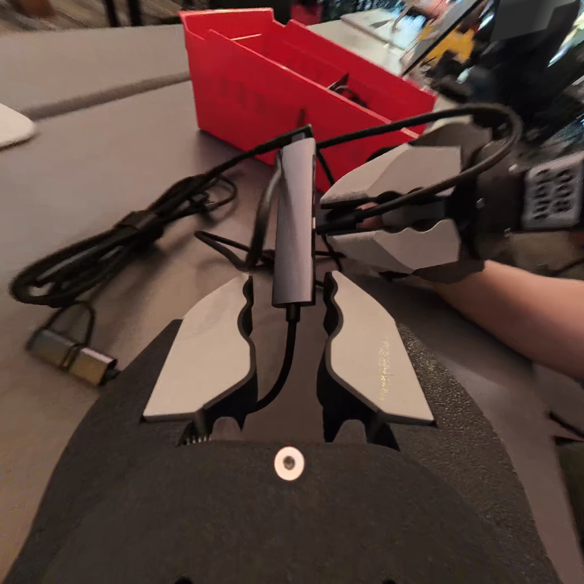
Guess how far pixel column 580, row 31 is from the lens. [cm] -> 260.4 cm.
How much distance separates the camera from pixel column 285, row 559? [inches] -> 1.5 in.
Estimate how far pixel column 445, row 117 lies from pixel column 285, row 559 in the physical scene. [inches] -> 7.6 in.
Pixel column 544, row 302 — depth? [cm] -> 25.0 cm.
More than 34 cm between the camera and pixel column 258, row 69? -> No.
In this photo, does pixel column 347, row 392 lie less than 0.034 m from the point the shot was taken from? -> No.
